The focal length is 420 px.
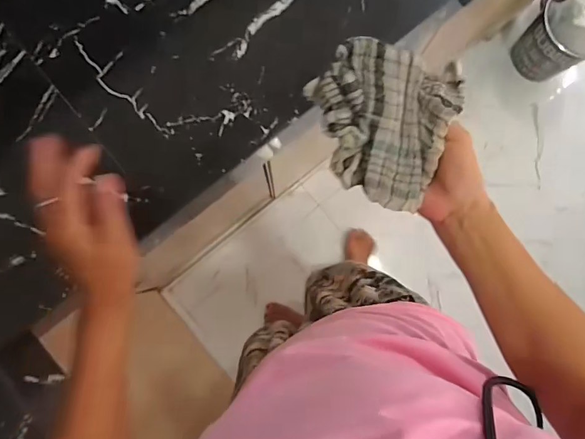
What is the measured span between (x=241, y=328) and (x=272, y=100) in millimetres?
883

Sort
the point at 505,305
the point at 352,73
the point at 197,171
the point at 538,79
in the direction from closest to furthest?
1. the point at 505,305
2. the point at 352,73
3. the point at 197,171
4. the point at 538,79

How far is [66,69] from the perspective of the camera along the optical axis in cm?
49.8

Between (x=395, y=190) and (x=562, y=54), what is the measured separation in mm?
1117

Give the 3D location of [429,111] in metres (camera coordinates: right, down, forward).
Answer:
(0.126, -0.100, 0.378)

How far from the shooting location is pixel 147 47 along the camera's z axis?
49.9 cm

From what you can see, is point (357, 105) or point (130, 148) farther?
point (130, 148)

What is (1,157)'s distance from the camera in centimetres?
48.9

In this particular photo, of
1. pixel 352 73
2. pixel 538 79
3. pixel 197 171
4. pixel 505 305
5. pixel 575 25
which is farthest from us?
pixel 538 79

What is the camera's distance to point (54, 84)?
0.50 m

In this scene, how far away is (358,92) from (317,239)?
0.94 metres

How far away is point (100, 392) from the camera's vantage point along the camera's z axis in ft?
1.21

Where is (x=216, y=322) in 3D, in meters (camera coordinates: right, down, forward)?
(-0.211, 0.288, 1.234)

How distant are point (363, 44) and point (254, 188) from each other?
778mm

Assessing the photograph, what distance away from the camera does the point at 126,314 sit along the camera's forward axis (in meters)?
0.40

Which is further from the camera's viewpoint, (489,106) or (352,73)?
(489,106)

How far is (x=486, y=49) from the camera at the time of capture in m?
1.33

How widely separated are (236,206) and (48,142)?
2.351 feet

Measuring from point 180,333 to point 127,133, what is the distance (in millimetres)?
603

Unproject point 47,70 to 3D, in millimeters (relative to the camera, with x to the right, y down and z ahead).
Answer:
(-274, -169, 499)

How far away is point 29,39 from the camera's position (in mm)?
499

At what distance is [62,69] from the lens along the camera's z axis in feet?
1.64
